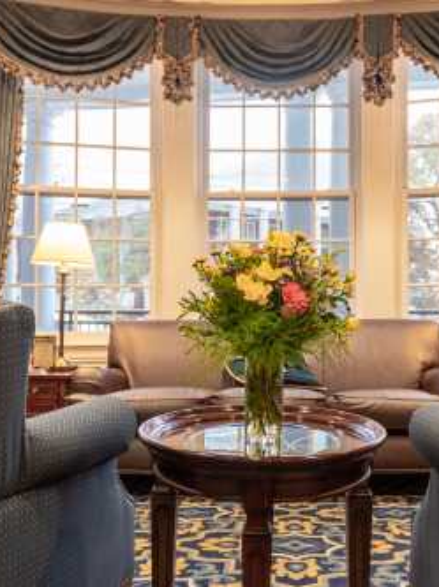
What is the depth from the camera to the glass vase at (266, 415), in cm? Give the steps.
Edges: (264, 364), (262, 458)
Actual size across the line of sight ≈ 26.3 cm
Size in the image = √((264 − 262)² + (458 − 364)²) = 94 px
Focal length ≈ 690 px
Distance = focal length × actual size ÷ size in the image = 690 × 26.3 ÷ 94 = 193.1 cm
